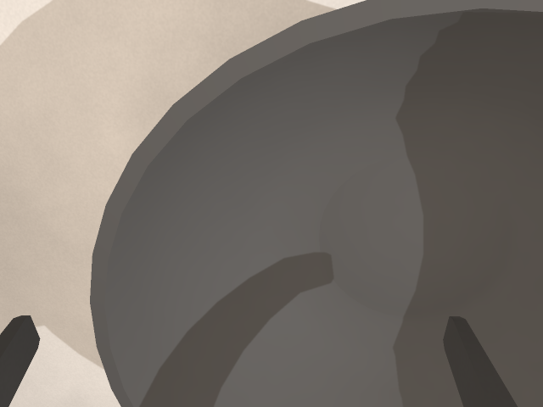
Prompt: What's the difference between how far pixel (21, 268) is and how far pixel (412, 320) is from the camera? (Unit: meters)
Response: approximately 0.027 meters

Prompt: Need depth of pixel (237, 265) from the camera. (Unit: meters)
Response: approximately 0.127 meters

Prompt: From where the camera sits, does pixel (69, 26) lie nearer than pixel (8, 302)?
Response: yes

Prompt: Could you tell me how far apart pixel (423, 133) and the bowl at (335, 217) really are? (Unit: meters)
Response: approximately 0.031 meters

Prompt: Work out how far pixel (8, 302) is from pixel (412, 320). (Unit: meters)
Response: approximately 0.139 meters

